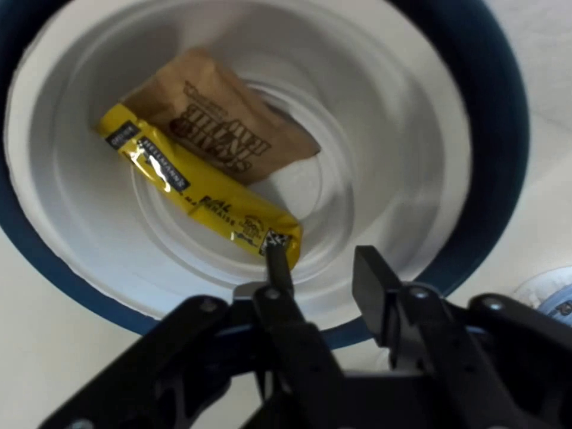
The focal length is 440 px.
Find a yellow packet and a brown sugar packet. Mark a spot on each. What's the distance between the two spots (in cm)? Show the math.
Yellow packet: at (212, 193), depth: about 17.4 cm
Brown sugar packet: at (224, 116), depth: about 15.6 cm
Gap in the image plane: about 2.7 cm
Depth gap = 17.4 - 15.6 = 1.8 cm
Total distance = sqrt(gap in the image plane^2 + depth gap^2) = sqrt(2.7^2 + 1.8^2) = 3.2 cm
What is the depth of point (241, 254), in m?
0.20
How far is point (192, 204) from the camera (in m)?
0.17
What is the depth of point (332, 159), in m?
0.18
